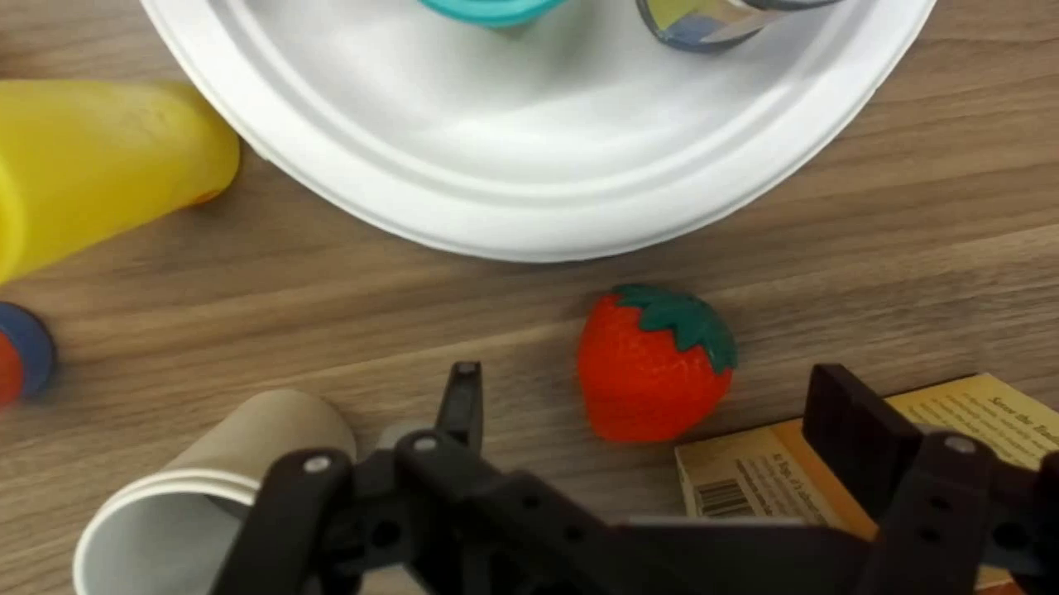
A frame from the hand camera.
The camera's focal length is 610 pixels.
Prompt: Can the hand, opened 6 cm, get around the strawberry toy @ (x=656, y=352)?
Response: yes

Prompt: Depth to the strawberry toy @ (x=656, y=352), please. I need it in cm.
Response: around 16.3 cm

